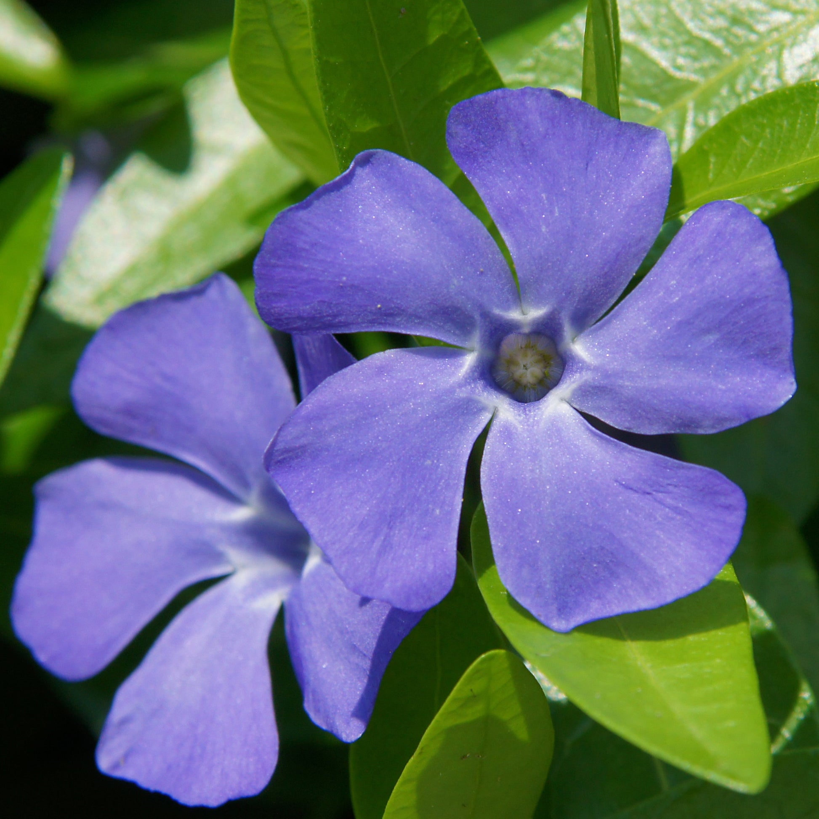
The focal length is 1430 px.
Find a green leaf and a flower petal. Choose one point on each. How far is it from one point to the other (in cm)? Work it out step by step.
Green leaf: at (653, 673), depth ~ 7.8 cm
Flower petal: at (599, 517), depth ~ 8.0 cm
Offset in the image plane ~ 0.9 cm
Depth offset = 8.0 - 7.8 = 0.2 cm
Distance = sqrt(offset in the image plane**2 + depth offset**2) = sqrt(0.9**2 + 0.2**2) = 0.9 cm
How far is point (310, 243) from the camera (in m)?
0.081
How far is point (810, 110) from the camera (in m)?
0.084
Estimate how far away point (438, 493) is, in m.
0.082
